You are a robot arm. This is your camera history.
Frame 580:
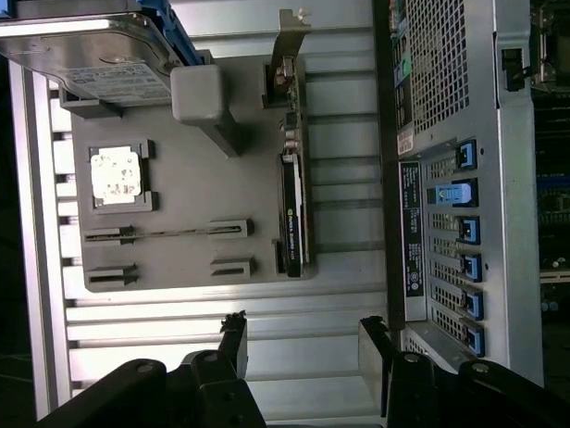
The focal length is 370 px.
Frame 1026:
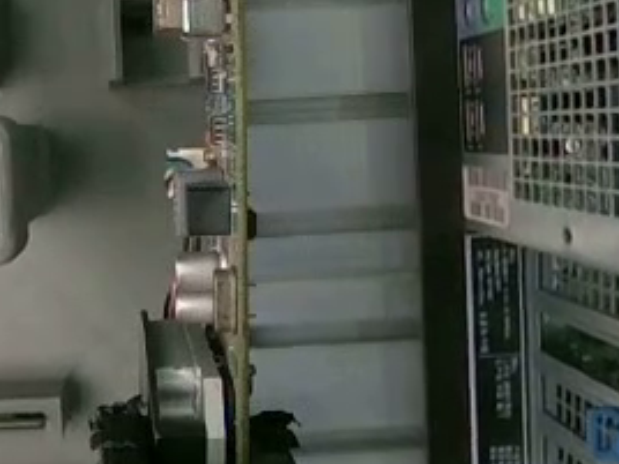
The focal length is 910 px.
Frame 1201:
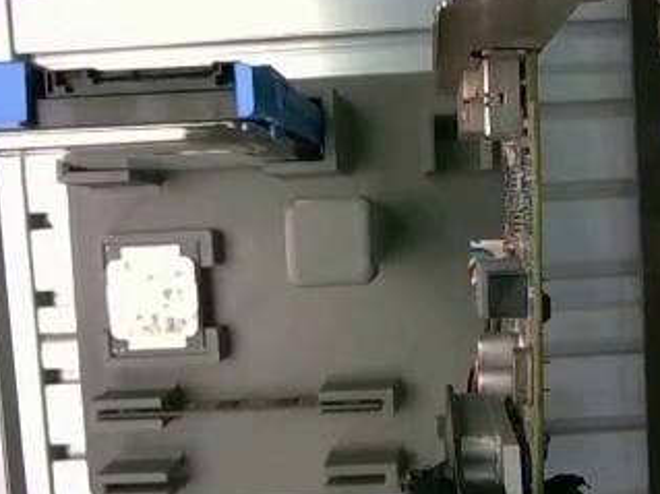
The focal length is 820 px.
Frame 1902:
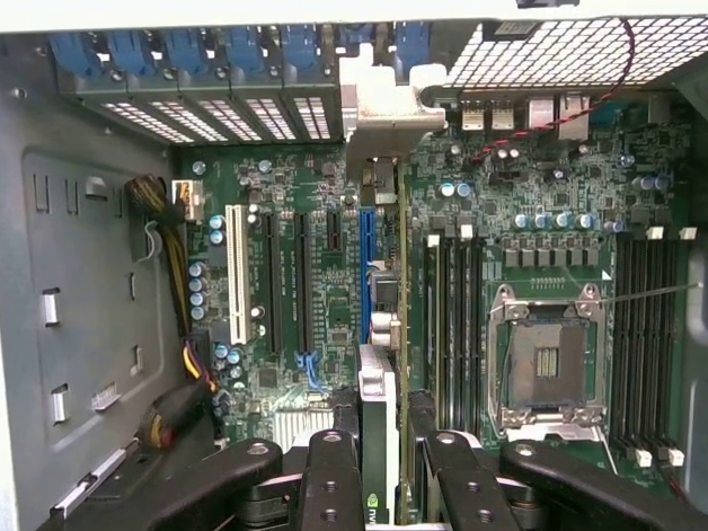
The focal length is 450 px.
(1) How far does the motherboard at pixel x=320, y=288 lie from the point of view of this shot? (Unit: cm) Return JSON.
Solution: {"result_cm": 28.5}
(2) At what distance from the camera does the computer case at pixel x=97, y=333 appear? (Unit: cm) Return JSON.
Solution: {"result_cm": 19.7}
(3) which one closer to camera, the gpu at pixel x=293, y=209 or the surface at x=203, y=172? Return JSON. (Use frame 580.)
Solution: {"result": "gpu at pixel x=293, y=209"}
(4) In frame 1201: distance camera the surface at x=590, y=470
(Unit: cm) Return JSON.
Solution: {"result_cm": 40.0}
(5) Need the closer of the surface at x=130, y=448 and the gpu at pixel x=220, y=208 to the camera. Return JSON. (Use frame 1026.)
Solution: {"result": "surface at x=130, y=448"}
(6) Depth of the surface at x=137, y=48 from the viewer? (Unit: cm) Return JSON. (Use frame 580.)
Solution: {"result_cm": 21.5}
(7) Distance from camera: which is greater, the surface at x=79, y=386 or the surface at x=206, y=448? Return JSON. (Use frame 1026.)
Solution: {"result": "surface at x=79, y=386"}
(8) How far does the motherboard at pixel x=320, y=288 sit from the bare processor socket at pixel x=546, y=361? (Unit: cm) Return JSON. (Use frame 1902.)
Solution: {"result_cm": 15.4}
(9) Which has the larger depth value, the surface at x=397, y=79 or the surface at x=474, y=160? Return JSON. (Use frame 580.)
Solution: {"result": "surface at x=397, y=79"}
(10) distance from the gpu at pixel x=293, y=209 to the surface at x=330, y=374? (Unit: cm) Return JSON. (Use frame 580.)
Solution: {"result_cm": 18.0}
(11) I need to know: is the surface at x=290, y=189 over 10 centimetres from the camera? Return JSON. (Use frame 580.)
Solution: {"result": true}
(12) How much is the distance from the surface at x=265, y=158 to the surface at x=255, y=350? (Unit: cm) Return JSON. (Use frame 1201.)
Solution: {"result_cm": 10.9}
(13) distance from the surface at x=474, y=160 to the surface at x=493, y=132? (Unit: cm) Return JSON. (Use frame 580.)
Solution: {"result_cm": 2.1}
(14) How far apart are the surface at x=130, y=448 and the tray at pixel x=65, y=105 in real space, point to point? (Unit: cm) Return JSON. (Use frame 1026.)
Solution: {"result_cm": 19.2}
